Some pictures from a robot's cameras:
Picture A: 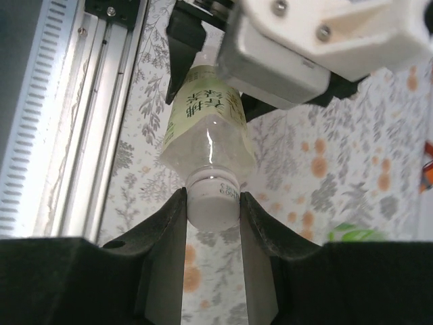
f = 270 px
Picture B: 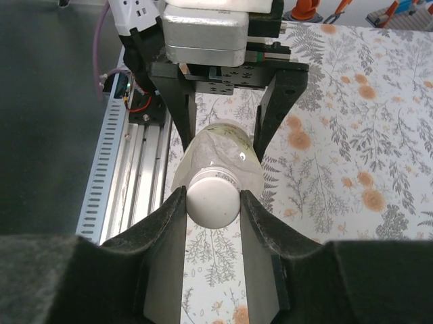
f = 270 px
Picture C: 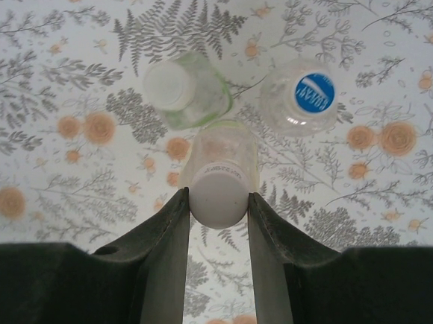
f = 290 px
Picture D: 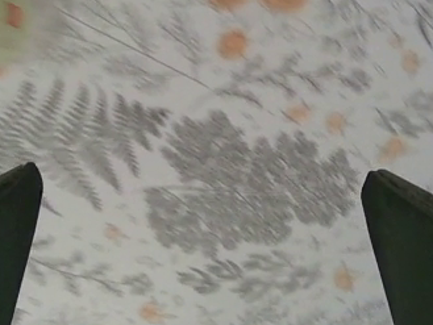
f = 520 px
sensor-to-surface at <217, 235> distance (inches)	15.2
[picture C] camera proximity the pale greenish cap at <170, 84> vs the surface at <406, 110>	pale greenish cap at <170, 84>
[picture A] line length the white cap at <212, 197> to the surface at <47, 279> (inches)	3.9
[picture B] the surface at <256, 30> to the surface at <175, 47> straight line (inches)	1.6
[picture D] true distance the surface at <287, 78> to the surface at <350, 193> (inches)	3.8
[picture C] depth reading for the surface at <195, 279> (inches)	15.4
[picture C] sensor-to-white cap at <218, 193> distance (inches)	5.6
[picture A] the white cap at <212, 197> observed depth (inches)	5.1
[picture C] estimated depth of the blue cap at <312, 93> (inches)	7.1
